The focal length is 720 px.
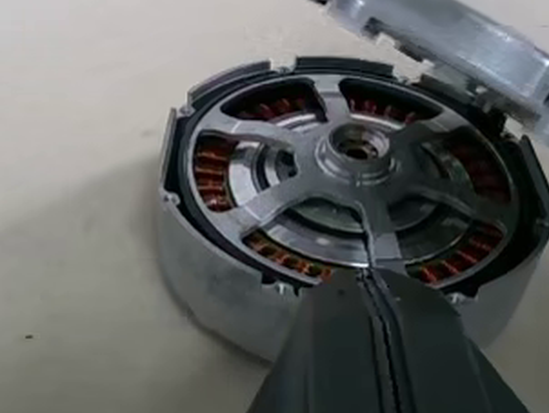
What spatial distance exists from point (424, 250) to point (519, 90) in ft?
0.13

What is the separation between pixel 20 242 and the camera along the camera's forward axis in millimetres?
176

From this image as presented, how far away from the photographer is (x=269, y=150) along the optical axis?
0.17 metres

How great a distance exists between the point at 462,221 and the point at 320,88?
0.05 meters

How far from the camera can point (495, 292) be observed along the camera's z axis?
14.8 cm

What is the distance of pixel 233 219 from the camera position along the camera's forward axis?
5.86 inches

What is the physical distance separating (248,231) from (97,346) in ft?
0.14

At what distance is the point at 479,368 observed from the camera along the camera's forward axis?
0.232ft

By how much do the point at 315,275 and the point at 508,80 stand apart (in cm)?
5.2

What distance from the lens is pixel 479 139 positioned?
17.5cm

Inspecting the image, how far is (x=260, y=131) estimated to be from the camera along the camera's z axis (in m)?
0.17

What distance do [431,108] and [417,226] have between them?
4.2cm

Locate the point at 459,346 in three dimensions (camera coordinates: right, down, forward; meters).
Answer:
(0.019, 0.014, 0.072)

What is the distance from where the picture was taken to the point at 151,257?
0.581 feet

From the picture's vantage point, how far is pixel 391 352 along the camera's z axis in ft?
0.23

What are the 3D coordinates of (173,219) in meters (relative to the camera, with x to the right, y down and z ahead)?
(-0.021, 0.003, 0.151)

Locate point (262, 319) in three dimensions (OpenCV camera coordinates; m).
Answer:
(-0.002, 0.023, 0.146)

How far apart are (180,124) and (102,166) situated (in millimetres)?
39
